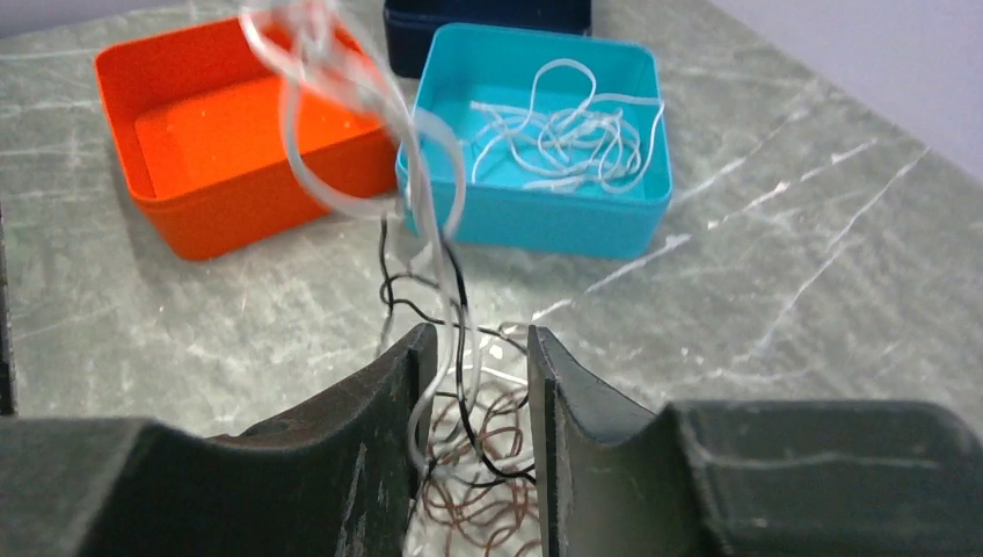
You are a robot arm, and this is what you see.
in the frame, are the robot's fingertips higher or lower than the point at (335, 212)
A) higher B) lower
B)
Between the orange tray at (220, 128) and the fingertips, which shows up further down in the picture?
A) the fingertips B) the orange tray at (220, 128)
A)
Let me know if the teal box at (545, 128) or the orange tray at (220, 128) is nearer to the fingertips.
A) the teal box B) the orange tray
A)
